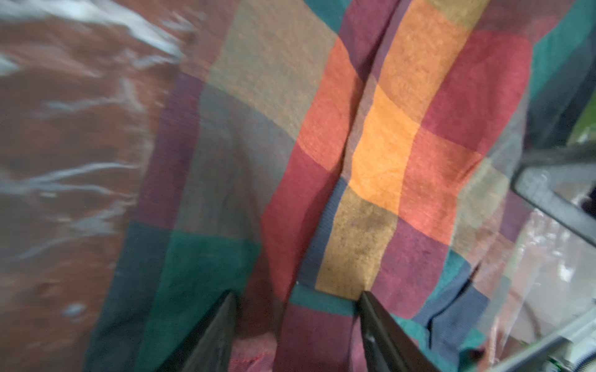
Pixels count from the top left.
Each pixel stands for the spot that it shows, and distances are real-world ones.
(1) Estimate the distance that separates the spot at pixel x=425, y=302 and the spot at pixel x=213, y=99.
Solution: 0.146 m
(2) Is the spot at pixel x=425, y=302 more in the foreground than the spot at pixel x=213, y=99? Write 1 for yes and 0 for no.
Solution: 0
(3) From this vantage point, how far off is the spot at pixel x=74, y=227?
Solution: 0.071 m
(4) quick check: the spot at pixel x=157, y=197 or the spot at pixel x=483, y=178 closer to cam?
Solution: the spot at pixel x=157, y=197
(5) Guess how far the spot at pixel x=199, y=42 is from the lens.
Solution: 0.077 m
(6) Depth to the spot at pixel x=337, y=327, please.
Solution: 0.092 m
(7) The spot at pixel x=157, y=197 is how far from the spot at pixel x=74, y=227?
Solution: 0.026 m
